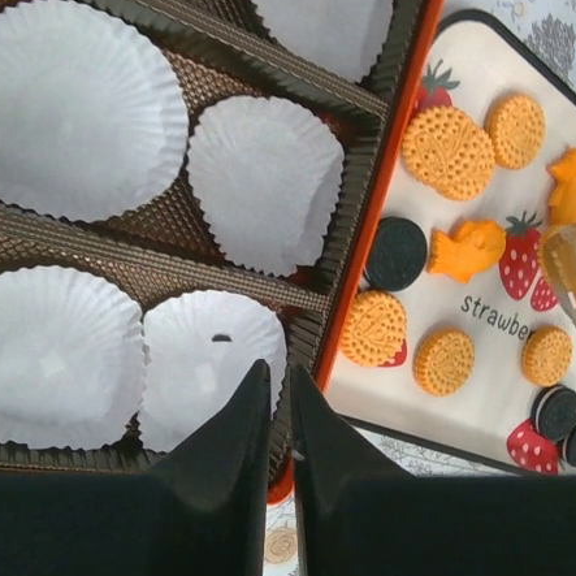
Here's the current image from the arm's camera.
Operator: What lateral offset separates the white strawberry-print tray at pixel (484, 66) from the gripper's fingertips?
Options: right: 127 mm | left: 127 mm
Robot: right: 127 mm
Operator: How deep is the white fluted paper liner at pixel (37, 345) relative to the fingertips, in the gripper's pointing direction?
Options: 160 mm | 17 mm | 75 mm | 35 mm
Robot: 75 mm
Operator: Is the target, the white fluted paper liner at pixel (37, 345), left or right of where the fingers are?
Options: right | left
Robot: left
